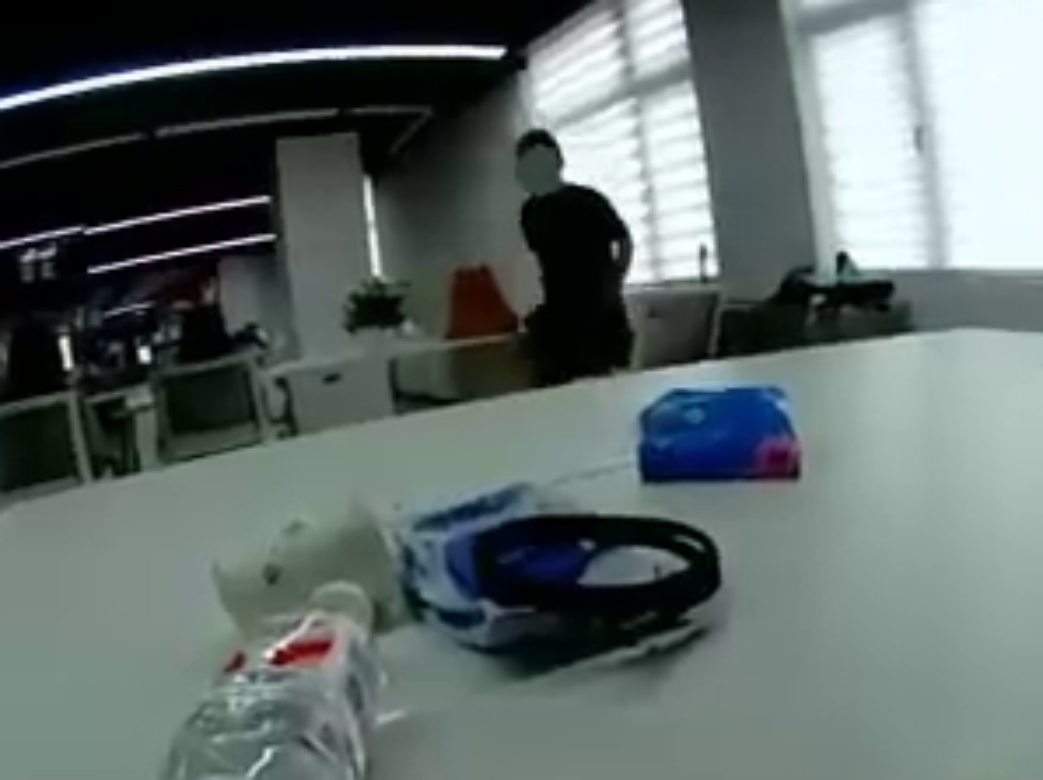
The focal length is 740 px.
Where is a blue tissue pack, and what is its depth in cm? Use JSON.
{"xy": [701, 428], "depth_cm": 61.5}
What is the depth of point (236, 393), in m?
3.001
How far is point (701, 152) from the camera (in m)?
3.339
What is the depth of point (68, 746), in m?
0.281
